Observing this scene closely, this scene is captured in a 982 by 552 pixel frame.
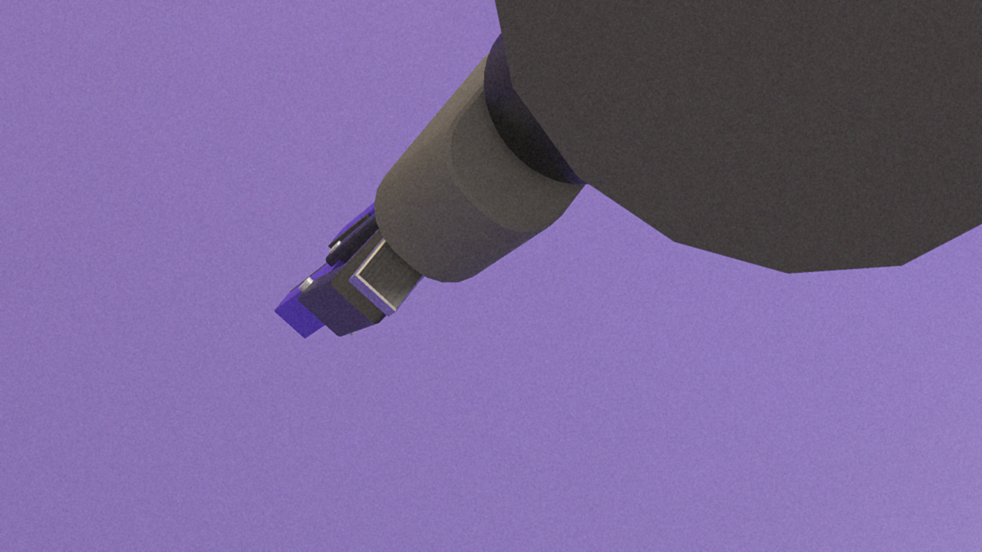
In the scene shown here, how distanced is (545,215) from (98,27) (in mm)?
672

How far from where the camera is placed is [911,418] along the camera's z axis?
94.9cm

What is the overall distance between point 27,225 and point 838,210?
68.8 cm

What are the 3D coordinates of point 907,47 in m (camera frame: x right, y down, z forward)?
(0.073, -0.040, 0.369)

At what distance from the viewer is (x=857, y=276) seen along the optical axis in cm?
101.4

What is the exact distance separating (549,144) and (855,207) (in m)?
0.12

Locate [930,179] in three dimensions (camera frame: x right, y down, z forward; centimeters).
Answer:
(8.0, -1.8, 38.6)

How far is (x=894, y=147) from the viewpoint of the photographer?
1.261 ft

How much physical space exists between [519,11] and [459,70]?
0.72 meters

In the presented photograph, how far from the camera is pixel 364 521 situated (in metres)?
0.90

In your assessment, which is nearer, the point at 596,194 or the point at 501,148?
the point at 501,148

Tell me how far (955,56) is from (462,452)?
58.1 centimetres

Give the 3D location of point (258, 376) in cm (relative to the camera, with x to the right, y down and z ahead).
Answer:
(-10.5, 4.6, 95.7)

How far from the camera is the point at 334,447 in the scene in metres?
0.93

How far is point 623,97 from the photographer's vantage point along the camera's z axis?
0.40 metres

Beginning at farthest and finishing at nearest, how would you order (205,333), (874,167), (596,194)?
(596,194) > (205,333) > (874,167)

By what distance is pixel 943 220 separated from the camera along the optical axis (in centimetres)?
39.1

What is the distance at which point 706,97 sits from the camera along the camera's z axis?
1.286 feet

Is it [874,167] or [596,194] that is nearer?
[874,167]

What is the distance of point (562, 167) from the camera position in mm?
505

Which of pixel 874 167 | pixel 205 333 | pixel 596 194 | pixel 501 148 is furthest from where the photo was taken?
pixel 596 194

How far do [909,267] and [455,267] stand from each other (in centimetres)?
52.8
